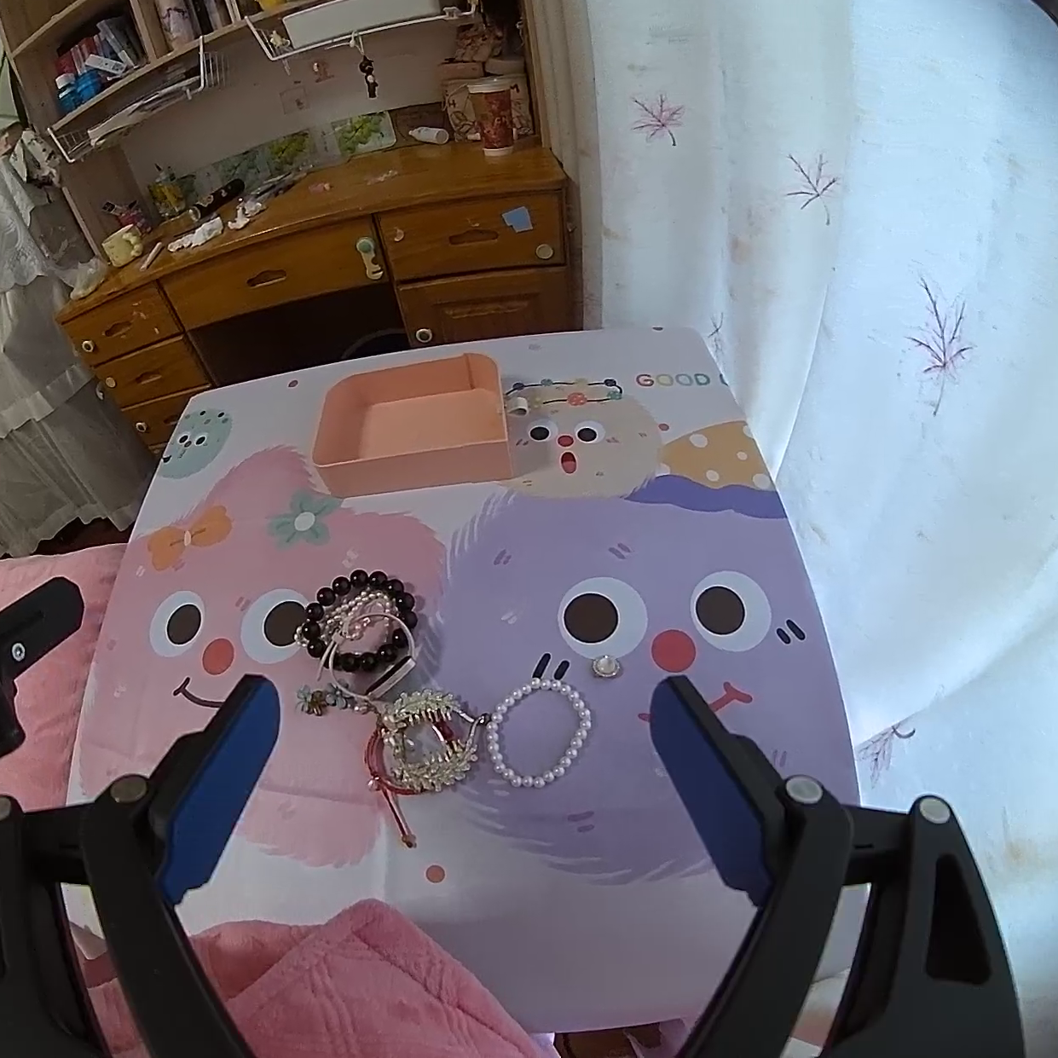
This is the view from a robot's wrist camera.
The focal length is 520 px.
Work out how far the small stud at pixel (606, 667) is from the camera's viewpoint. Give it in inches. 13.9 in
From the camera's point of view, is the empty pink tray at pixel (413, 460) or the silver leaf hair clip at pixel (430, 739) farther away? the empty pink tray
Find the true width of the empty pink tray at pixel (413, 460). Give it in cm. 19.0 cm
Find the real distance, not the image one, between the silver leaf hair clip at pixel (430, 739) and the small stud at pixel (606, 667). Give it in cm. 13.4 cm
